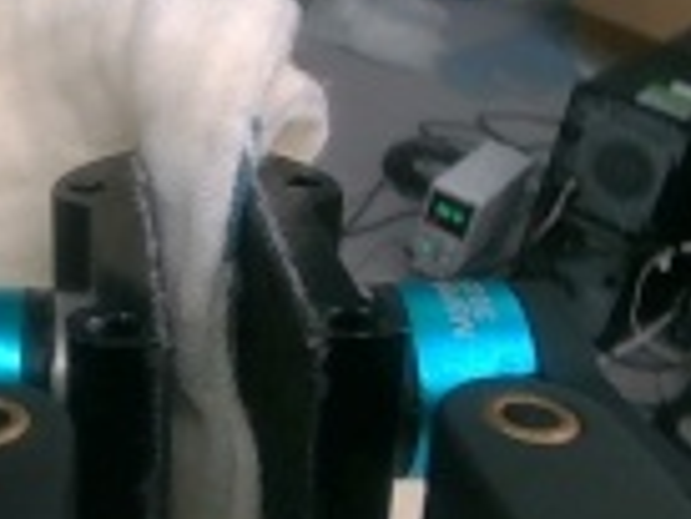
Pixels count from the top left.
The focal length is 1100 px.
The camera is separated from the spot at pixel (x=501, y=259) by 1.8 m.
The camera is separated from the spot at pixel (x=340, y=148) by 2.1 m.
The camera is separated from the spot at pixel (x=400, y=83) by 2.4 m.
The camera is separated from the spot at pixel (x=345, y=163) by 2.1 m.
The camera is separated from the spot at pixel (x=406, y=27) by 2.6 m.
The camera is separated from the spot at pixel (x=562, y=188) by 1.7 m.
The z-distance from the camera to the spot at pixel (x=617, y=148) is 1.6 m.
